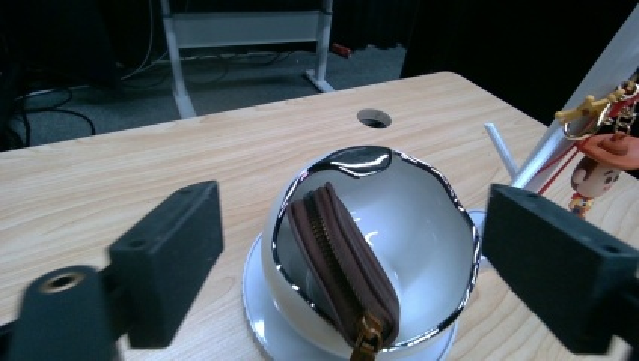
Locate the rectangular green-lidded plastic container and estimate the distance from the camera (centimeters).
This photo doesn't show any rectangular green-lidded plastic container.
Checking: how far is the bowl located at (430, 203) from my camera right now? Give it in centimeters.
Close to 23.3 centimeters.
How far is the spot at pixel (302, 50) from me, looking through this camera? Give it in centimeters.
The camera is 219.6 centimeters from the spot at pixel (302, 50).
